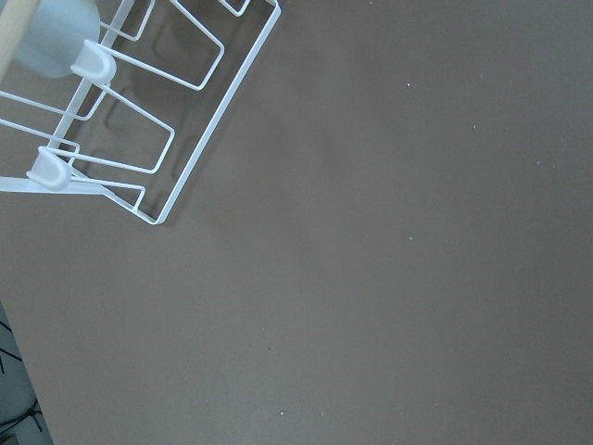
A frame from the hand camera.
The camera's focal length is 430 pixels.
Camera-to-point (305, 158) range?
Answer:
In camera coordinates, point (305, 158) has a depth of 0.390 m.
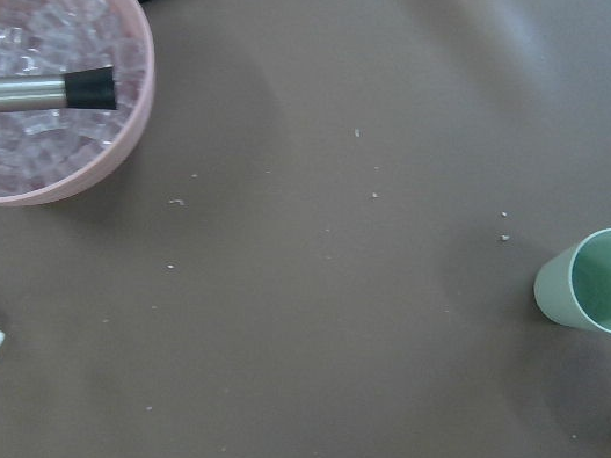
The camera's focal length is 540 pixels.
Camera-to-point (114, 5) range?
Answer:
In camera coordinates, point (114, 5) has a depth of 0.446 m.
